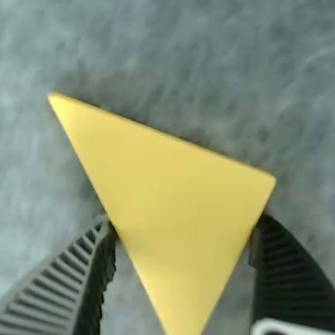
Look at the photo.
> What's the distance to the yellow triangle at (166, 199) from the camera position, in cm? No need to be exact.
about 12cm
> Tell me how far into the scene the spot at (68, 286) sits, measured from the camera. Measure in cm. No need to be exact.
about 9cm
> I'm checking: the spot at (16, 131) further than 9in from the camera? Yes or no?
no
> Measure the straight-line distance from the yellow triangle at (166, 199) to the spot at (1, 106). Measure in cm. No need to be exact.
about 6cm
